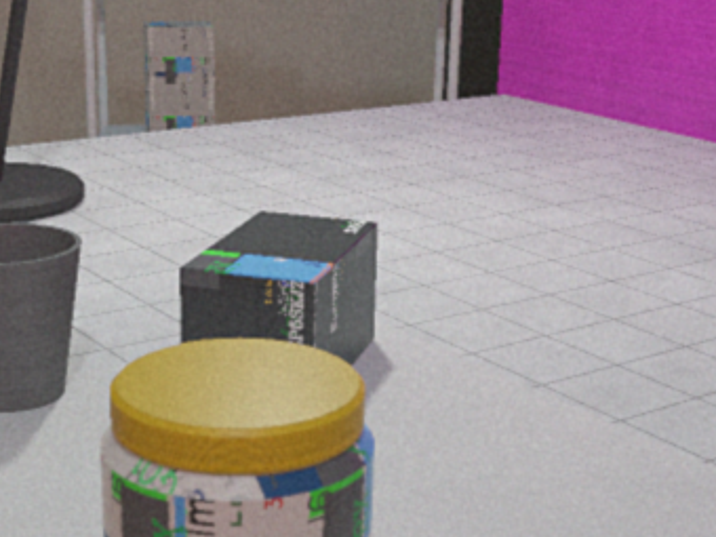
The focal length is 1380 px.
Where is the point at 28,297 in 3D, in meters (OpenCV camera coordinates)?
(-0.159, 0.014, 0.665)

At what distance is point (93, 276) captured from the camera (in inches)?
36.08

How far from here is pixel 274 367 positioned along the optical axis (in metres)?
0.429

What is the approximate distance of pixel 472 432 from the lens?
0.680 meters

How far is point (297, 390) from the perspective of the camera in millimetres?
411

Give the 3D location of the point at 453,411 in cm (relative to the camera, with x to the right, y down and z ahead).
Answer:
(4.9, 7.3, 70.5)

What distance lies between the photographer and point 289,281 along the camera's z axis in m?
0.677

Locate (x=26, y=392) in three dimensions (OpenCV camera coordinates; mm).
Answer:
(-166, 62, 685)

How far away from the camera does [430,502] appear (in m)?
0.605

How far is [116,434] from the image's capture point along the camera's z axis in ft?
1.324

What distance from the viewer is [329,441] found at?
0.395m

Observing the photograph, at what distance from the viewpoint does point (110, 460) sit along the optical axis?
404mm
